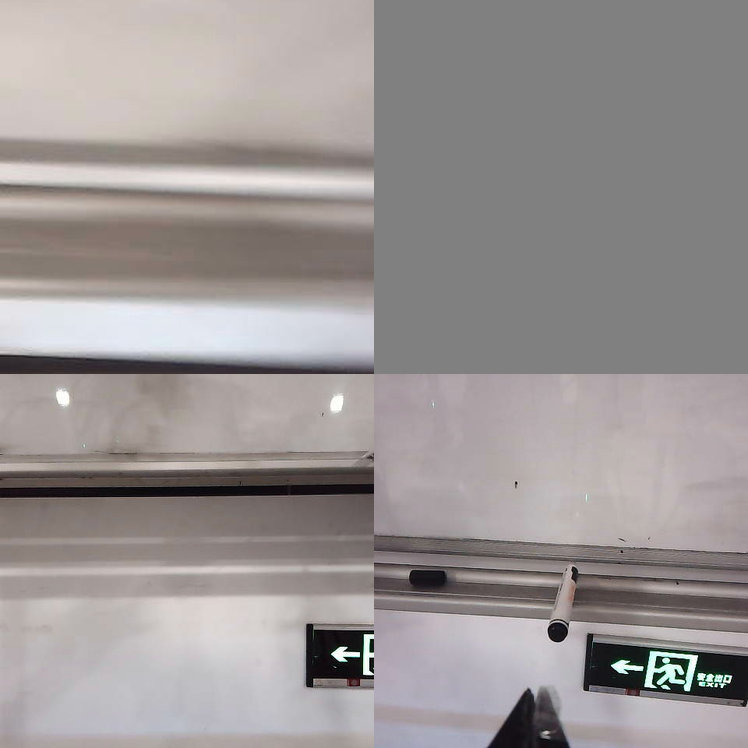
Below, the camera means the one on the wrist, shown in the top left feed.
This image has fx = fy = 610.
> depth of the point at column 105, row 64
27.6 centimeters
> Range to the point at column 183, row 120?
30.7 centimeters
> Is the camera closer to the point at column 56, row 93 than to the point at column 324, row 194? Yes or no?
yes
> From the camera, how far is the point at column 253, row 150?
32.9 centimeters
